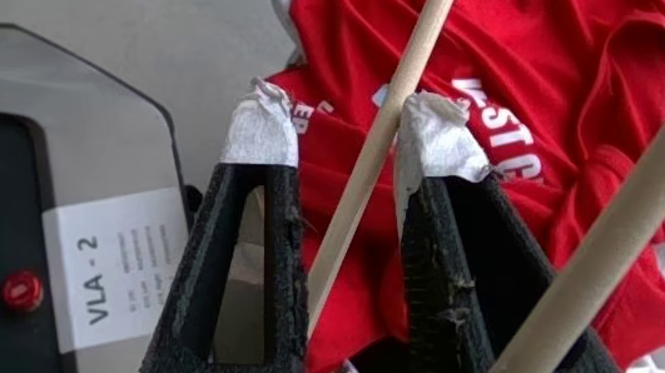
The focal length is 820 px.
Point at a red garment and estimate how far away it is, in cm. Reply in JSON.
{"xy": [566, 46], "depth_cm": 56.4}
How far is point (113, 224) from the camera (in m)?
0.587
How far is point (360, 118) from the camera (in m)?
0.492
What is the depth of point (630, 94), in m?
0.558
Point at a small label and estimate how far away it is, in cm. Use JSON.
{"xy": [115, 237], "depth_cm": 58.3}
